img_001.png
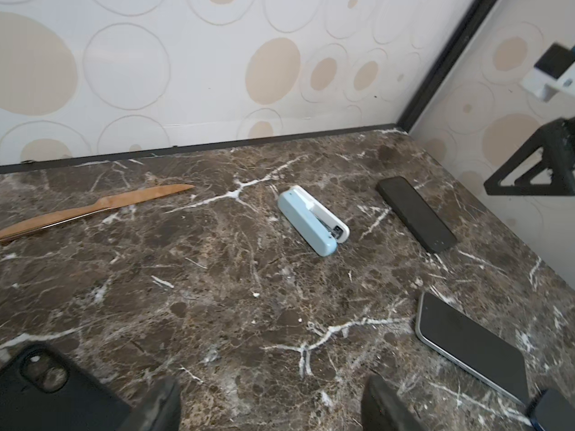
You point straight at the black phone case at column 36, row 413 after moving seven inches to the left and six inches down.
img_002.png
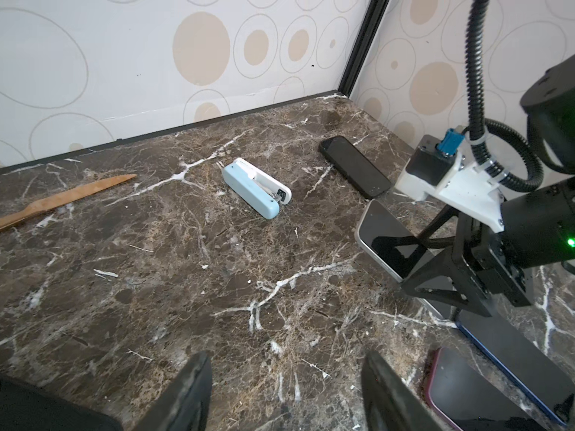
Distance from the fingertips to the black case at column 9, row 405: ten inches.
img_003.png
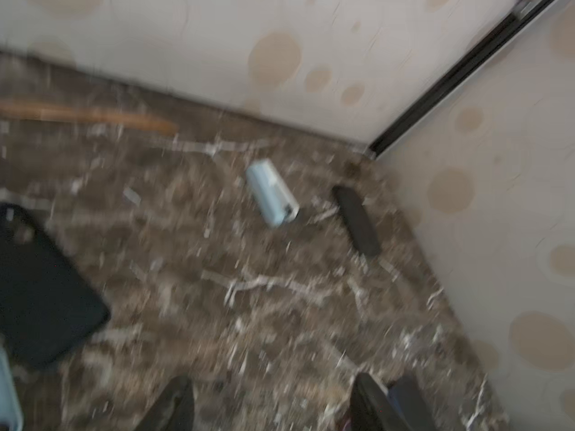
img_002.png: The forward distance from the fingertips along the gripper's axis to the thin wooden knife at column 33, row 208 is eight inches.
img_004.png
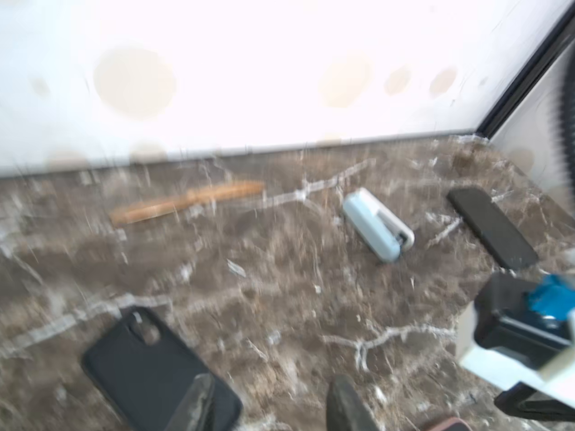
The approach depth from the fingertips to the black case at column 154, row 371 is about five inches.
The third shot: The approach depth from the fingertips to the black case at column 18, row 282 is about six inches.
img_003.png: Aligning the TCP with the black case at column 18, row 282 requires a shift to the left.
